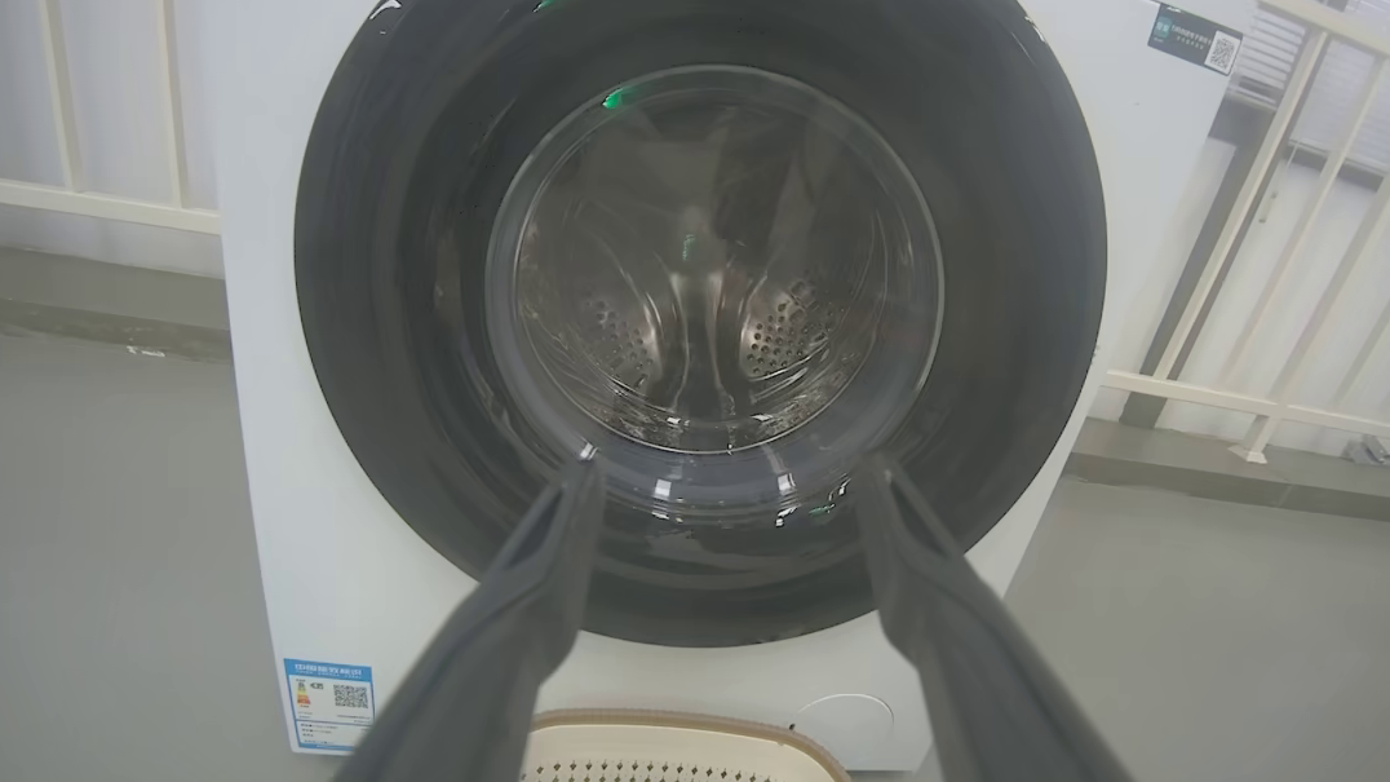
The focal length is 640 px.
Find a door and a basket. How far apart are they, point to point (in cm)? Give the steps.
Door: pixel (1018, 244), depth ≈ 38.7 cm
Basket: pixel (696, 754), depth ≈ 52.6 cm
Gap in the image plane ≈ 44.3 cm
Depth gap = 52.6 − 38.7 = 13.9 cm
Distance = √(gap in the image plane² + depth gap²) = √(44.3² + 13.9²) = 46.4 cm
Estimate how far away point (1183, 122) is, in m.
0.407
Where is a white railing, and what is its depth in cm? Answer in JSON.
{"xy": [1341, 297], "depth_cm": 150.3}
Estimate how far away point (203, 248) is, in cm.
128.5
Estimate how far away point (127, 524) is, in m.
0.773
